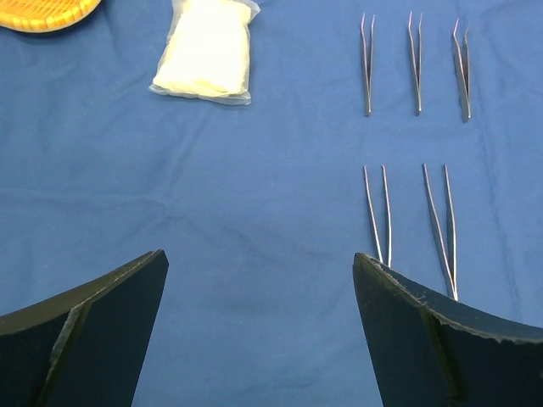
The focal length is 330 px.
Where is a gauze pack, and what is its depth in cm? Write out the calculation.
Position in the image: (204, 61)
Endpoints: (166, 44), (248, 53)
Size in pixels = sqrt((248 - 166)**2 + (53 - 44)**2) = 82 px
Actual size ~ 7.7 cm
Distance = focal length * actual size / size in pixels = 330 * 7.7 / 82 = 31.0 cm
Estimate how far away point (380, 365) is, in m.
0.112
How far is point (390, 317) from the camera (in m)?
0.102
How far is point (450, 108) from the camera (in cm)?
32.7
